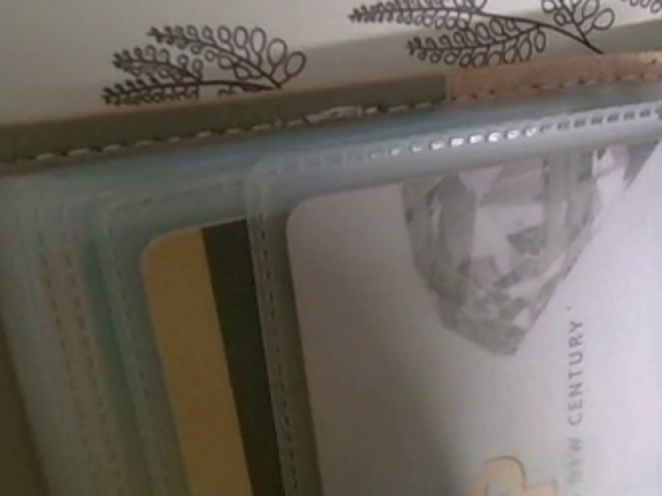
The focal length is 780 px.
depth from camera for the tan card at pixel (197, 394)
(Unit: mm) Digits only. 81
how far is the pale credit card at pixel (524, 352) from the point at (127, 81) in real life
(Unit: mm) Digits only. 53
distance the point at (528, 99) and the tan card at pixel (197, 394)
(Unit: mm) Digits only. 51
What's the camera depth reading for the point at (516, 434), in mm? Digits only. 95
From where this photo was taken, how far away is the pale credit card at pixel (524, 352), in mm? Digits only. 92
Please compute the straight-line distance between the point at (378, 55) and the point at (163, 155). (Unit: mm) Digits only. 27
